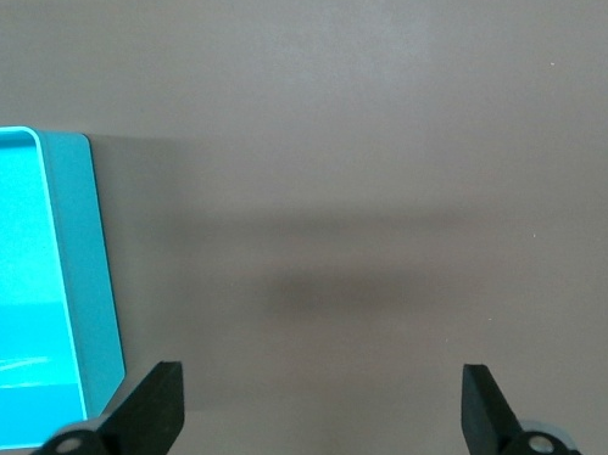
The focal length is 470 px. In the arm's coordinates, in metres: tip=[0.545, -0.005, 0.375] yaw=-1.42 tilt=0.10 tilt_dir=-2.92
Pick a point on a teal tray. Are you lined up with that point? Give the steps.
Teal tray: at (81, 262)
Going straight down, the gripper lands at: (343, 185)
Gap right in the image ≈ -0.273 m
Gap up in the image ≈ -0.063 m
Image right, in the arm's axes = (cos(yaw), sin(yaw)) = (cos(-1.42), sin(-1.42)) = (0.150, -0.989)
Image up, in the arm's axes = (-sin(yaw), cos(yaw)) = (0.989, 0.150)
Move = gap right × image right + gap up × image up = -0.273 × (0.150, -0.989) + (-0.063) × (0.989, 0.150) = (-0.103, 0.261) m
New position = tip + move = (0.545, -0.005) + (-0.103, 0.261) = (0.442, 0.256) m
Length of the move = √((-0.103)² + 0.261²) = 0.281 m
Lined up (within 0.02 m)? 0.281 ≥ 0.02, so no
